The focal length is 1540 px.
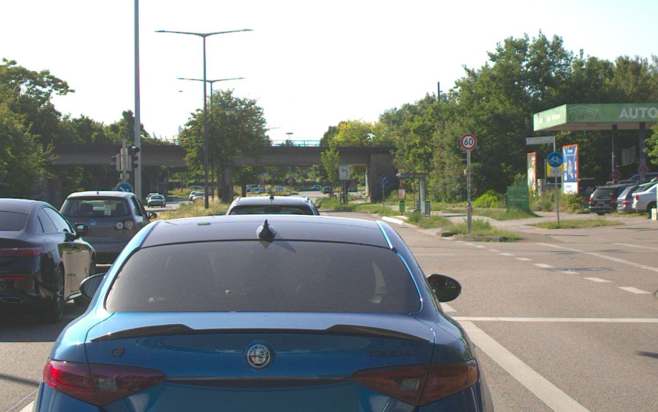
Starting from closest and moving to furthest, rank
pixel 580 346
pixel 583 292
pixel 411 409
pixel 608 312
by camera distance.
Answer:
1. pixel 411 409
2. pixel 580 346
3. pixel 608 312
4. pixel 583 292

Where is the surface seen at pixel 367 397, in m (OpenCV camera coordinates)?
(0.13, 0.66, 5.36)

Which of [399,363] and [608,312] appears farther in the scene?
[608,312]

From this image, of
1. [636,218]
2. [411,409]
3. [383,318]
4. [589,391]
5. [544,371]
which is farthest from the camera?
[636,218]

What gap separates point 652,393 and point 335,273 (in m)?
6.86

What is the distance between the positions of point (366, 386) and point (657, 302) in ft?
55.7

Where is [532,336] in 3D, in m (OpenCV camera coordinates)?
(2.21, 1.40, 16.78)

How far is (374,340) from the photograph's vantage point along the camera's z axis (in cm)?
554

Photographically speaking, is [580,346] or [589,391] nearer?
[589,391]

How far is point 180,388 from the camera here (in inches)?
209

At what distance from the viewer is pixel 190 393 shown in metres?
5.31

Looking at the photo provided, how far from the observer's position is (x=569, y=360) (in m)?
14.4

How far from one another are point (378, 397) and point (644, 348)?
1082cm

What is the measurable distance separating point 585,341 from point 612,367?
2327 millimetres

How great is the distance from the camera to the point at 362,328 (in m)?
5.61

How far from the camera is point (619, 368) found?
14.0 metres

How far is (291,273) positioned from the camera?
5.87m

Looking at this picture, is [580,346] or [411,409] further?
[580,346]

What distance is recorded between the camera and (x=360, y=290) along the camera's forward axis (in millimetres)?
5759

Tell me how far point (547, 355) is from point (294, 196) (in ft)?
24.9

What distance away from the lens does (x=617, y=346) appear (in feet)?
51.8

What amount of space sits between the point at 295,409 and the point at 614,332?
41.1ft

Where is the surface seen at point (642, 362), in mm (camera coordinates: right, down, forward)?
(2935, 1448, 14409)
